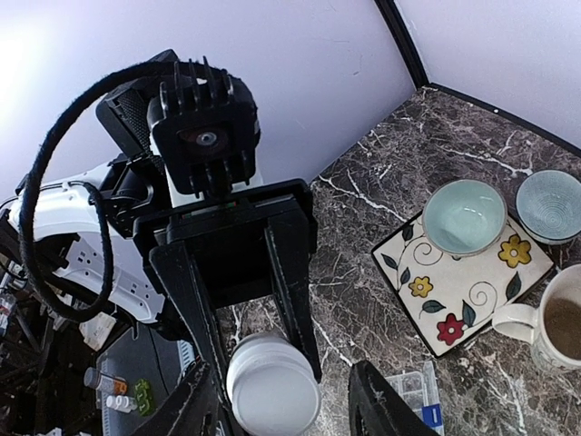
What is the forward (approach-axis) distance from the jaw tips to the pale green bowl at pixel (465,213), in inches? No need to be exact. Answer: 12 in
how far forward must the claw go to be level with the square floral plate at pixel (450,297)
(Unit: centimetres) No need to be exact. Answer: 23 cm
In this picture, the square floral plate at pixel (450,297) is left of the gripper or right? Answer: right
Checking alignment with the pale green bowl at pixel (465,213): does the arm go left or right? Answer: right
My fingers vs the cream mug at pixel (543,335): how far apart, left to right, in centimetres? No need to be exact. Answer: right: 22 cm
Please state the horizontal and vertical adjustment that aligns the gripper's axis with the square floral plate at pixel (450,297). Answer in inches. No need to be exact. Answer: right: 9 in, down: 7 in
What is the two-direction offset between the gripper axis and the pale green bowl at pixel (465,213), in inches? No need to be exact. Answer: right: 10 in, down: 3 in
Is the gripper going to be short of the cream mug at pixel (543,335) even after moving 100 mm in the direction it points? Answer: no
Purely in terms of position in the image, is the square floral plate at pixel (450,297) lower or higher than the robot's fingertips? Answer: higher
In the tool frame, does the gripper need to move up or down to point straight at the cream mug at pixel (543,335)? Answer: down
